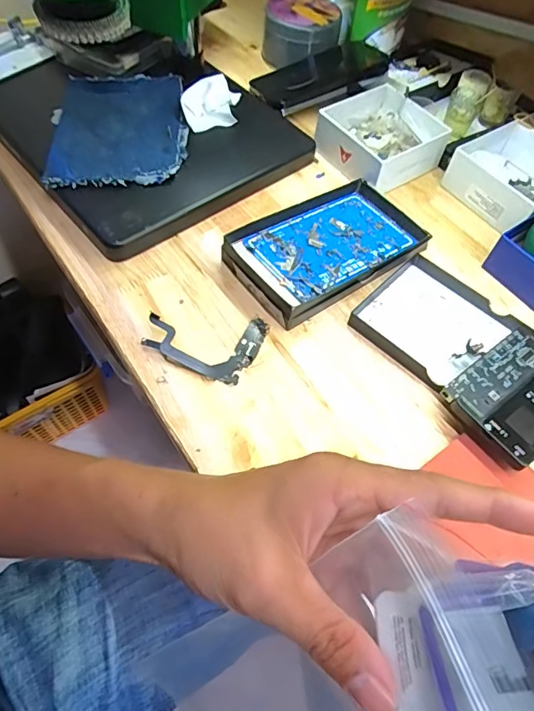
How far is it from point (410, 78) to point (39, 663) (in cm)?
70.7

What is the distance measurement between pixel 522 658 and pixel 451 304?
0.317m

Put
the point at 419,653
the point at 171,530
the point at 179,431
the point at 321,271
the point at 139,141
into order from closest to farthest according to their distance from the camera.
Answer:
the point at 419,653 < the point at 171,530 < the point at 179,431 < the point at 321,271 < the point at 139,141

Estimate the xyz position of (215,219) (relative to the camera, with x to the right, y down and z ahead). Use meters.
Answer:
(-0.051, -0.134, 0.467)

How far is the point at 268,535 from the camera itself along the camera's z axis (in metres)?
0.186

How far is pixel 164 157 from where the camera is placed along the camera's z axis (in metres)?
0.471

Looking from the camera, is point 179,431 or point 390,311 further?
point 390,311

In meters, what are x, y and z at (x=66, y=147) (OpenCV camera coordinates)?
(-0.190, -0.197, 0.449)

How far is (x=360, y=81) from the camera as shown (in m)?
0.551

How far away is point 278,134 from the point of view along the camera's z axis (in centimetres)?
50.8

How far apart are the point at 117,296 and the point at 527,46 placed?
0.548m

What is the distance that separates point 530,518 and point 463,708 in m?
0.070

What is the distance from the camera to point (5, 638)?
36.8 centimetres

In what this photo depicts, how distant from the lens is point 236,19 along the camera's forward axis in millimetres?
629

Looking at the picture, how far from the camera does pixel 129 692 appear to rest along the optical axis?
0.372 m

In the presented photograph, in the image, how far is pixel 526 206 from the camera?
45.2cm

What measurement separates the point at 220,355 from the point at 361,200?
0.223 m

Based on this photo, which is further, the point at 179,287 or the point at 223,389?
the point at 179,287

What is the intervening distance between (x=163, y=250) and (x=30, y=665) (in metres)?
0.353

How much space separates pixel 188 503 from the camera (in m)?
0.207

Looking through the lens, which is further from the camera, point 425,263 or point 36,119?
point 36,119

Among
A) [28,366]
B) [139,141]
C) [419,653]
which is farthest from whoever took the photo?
[28,366]

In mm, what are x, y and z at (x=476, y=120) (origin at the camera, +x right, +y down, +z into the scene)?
(245, -276, 554)
